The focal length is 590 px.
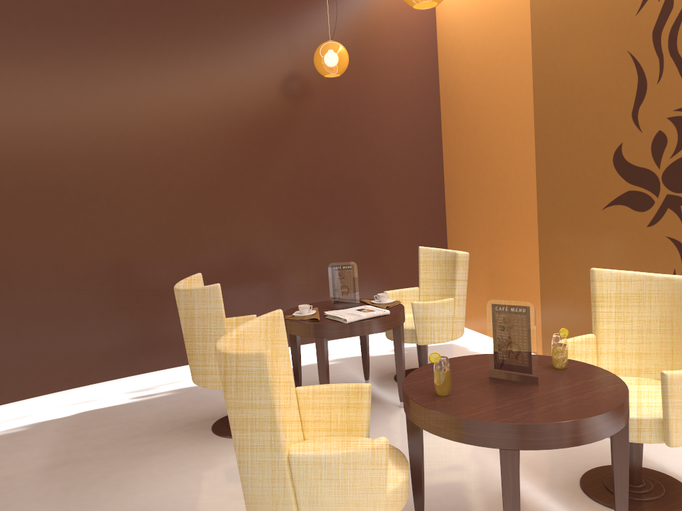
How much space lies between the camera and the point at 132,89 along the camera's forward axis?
4.85 meters

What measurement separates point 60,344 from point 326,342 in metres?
2.27

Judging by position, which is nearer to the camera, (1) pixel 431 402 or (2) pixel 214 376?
(1) pixel 431 402

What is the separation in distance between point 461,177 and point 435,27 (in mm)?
1538

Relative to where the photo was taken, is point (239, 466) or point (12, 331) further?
point (12, 331)

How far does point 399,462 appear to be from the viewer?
7.33 feet

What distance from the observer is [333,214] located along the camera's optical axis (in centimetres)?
566

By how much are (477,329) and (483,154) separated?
1660 millimetres

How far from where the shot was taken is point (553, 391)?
227 centimetres

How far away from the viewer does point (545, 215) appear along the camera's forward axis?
451cm

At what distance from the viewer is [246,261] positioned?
5.37 m

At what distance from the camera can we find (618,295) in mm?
3051

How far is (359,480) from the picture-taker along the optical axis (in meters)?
1.90

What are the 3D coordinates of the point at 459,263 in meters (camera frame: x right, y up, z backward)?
(0.87, -0.06, -4.34)

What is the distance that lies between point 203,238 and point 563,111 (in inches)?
122

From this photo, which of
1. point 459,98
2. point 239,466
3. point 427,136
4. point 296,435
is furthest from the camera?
point 427,136

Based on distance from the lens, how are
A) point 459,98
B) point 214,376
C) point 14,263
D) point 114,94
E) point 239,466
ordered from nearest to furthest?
point 239,466 < point 214,376 < point 14,263 < point 114,94 < point 459,98

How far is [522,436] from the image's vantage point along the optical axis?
1985mm

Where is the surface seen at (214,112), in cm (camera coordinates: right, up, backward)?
(-111, 125, -517)

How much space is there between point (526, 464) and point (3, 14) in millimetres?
4659

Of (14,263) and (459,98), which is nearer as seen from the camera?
(14,263)

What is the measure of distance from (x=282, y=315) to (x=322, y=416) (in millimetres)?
468

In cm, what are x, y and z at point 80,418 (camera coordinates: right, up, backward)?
(-190, -119, -432)
